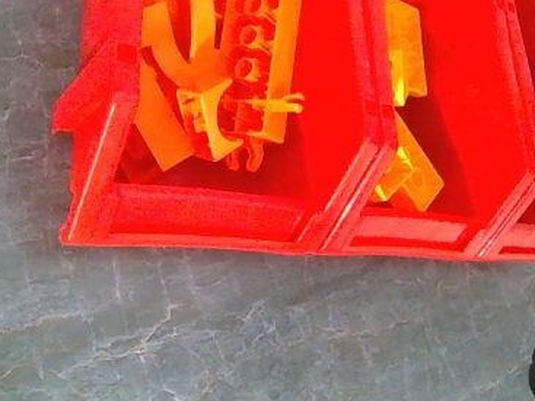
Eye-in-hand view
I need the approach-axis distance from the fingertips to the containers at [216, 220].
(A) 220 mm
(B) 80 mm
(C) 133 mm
C
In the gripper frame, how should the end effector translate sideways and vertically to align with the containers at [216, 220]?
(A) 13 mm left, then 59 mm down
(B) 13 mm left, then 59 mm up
A
